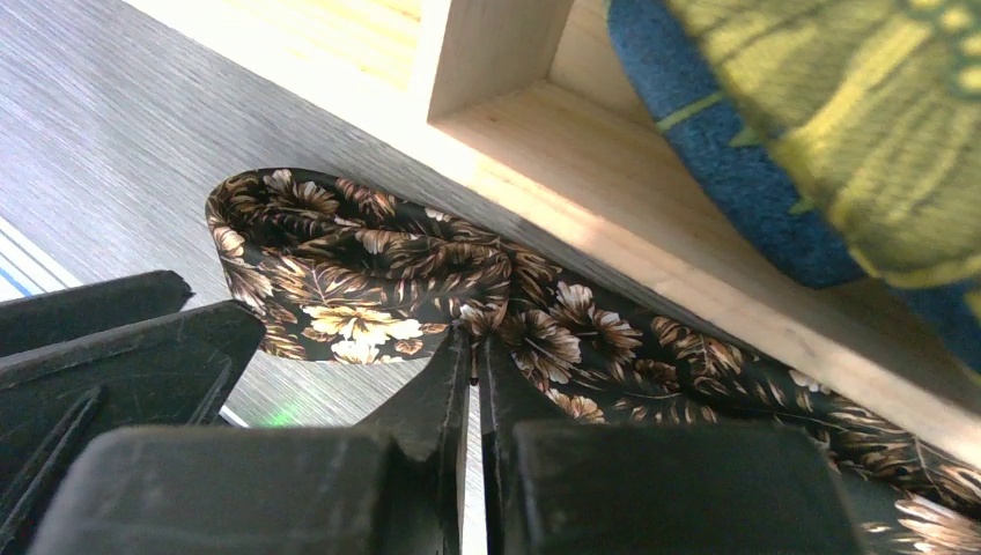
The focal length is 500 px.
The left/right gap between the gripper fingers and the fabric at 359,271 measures 2.9 centimeters left.
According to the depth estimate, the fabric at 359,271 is 13.0 centimeters from the camera.
